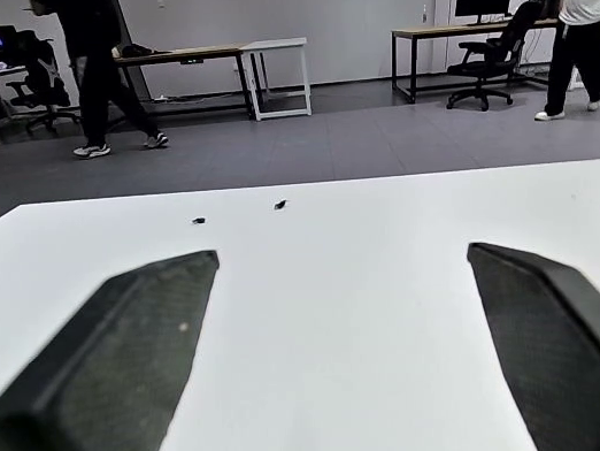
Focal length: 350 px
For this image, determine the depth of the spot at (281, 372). Looks like 9.4 in.
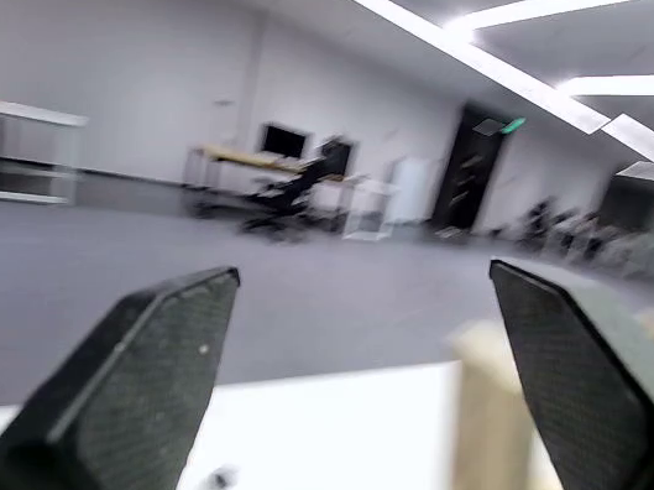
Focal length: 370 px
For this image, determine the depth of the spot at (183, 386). Looks like 2.8 in.
